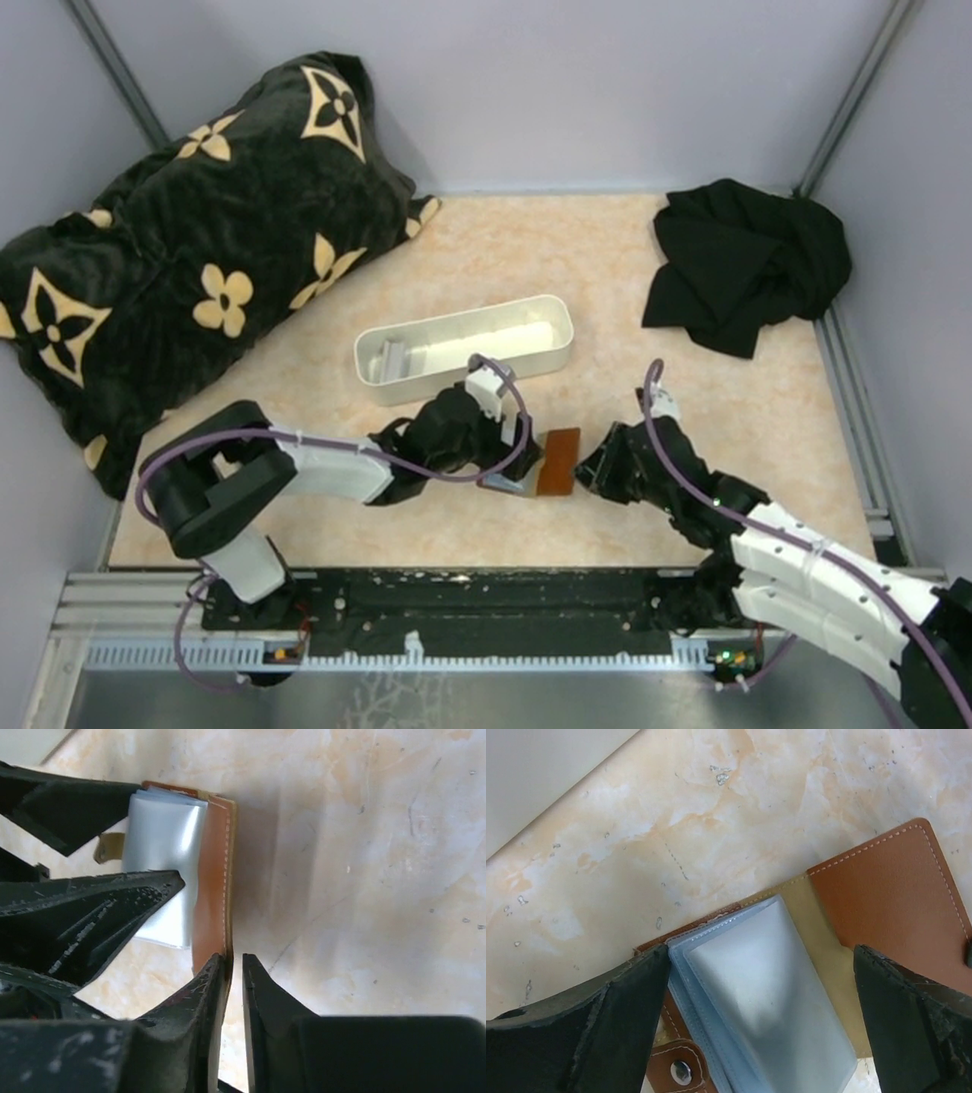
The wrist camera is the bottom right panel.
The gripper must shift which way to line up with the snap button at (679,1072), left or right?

The answer is left.

